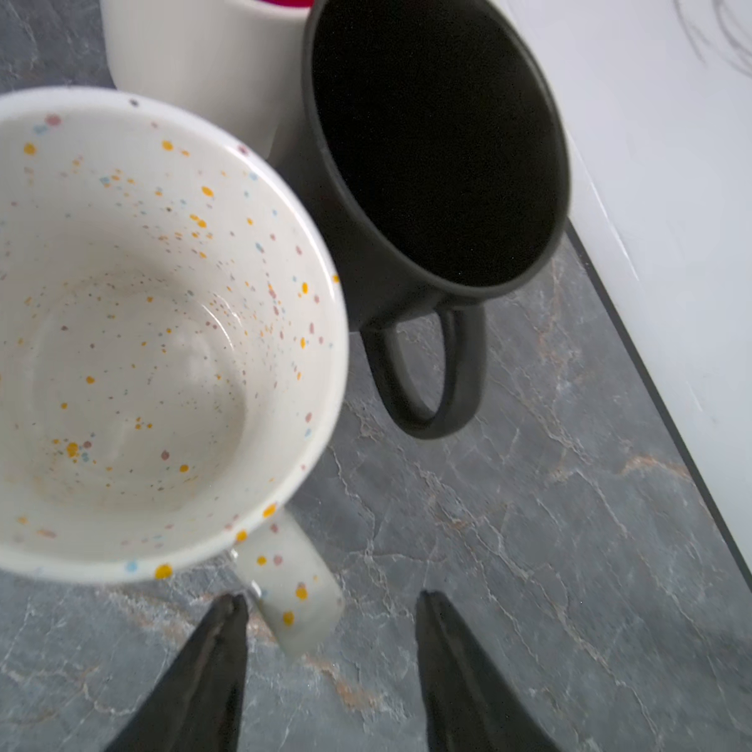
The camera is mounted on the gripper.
Operator: When the wrist drifts left in the image from above the handle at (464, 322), is it going away from or toward the speckled mug?
Robot: Toward.
Operator: If a robot wrongly reported which side of the handle the speckled mug is on, what did it report, left or right?
Robot: Right.
